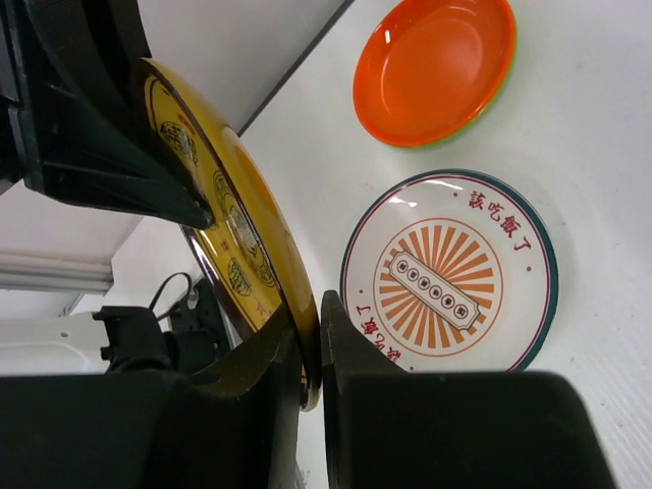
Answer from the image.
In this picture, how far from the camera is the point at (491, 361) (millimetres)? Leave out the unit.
283
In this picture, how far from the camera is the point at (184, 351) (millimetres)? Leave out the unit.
459
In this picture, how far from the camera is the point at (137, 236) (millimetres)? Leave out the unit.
699
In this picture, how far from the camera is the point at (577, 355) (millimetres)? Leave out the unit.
263
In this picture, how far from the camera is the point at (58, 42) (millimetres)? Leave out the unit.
141
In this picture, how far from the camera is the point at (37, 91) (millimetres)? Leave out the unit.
156
